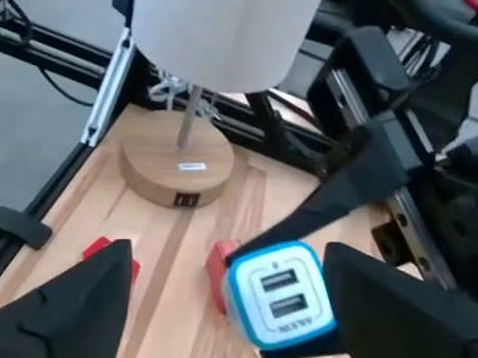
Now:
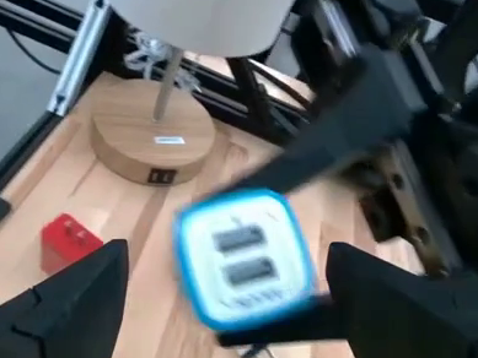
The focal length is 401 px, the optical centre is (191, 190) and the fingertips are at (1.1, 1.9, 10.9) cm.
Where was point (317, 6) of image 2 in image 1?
[329, 73]
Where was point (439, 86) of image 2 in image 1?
[429, 147]
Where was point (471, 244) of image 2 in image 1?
[463, 273]
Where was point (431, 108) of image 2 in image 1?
[426, 164]
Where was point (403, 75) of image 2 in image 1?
[401, 138]
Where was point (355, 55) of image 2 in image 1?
[362, 122]
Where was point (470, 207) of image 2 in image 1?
[459, 244]
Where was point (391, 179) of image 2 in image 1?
[397, 218]
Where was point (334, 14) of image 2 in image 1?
[343, 81]
